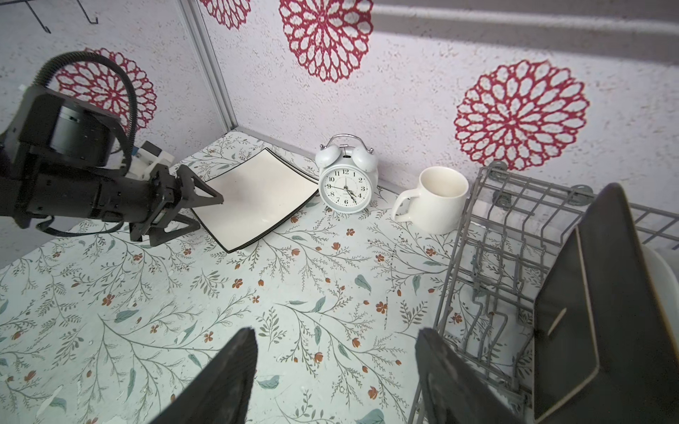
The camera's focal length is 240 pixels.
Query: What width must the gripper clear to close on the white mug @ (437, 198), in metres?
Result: about 0.094 metres
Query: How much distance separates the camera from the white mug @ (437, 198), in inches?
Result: about 15.2 inches
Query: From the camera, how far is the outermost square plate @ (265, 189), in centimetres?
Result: about 55.0 centimetres
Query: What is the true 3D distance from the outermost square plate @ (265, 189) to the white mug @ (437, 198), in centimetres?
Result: about 36.8 centimetres
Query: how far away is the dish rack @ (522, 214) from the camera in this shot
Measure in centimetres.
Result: about 43.6 centimetres
